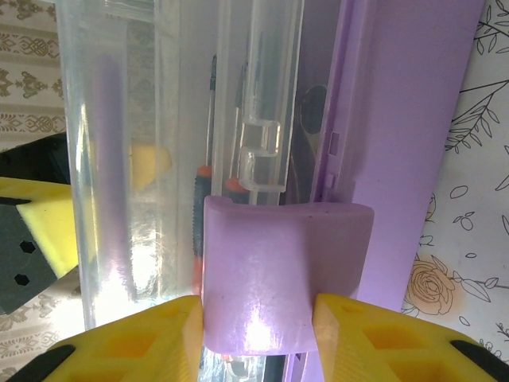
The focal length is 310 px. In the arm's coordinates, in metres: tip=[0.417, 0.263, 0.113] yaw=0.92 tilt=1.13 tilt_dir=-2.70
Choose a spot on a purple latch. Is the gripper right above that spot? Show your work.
Purple latch: at (286, 270)
Going straight down, the gripper lands at: (260, 309)
Error right in the picture ≈ 0.010 m
Error up in the picture ≈ 0.014 m
Picture right, in the arm's axes = (cos(yaw), sin(yaw)) = (cos(0.92), sin(0.92)) = (0.606, 0.796)
Picture up, in the arm's axes = (-sin(yaw), cos(yaw)) = (-0.796, 0.606)
Move = error right * picture right + error up * picture up = 0.010 * (0.606, 0.796) + 0.014 * (-0.796, 0.606) = (-0.005, 0.016) m
Target = tip + move = (0.417, 0.263) + (-0.005, 0.016) = (0.412, 0.279) m
Length of the move = sqrt((-0.005)^2 + 0.016^2) = 0.017 m
Lined up (within 0.02 m)? 0.017 < 0.02, so yes
